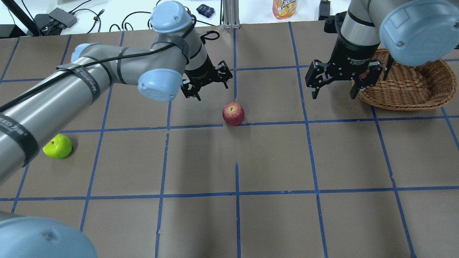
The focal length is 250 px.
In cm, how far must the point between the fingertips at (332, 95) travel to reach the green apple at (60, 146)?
84.3
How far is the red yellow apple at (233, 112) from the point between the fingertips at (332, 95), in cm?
32.8
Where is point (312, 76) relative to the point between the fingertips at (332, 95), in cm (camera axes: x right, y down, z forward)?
-7.1, -3.3, -6.7
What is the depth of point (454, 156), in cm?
80.1
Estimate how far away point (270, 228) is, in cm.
74.1
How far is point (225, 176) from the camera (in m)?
0.81
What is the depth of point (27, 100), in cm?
35.3
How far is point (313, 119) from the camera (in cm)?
87.4
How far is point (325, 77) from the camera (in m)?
0.55
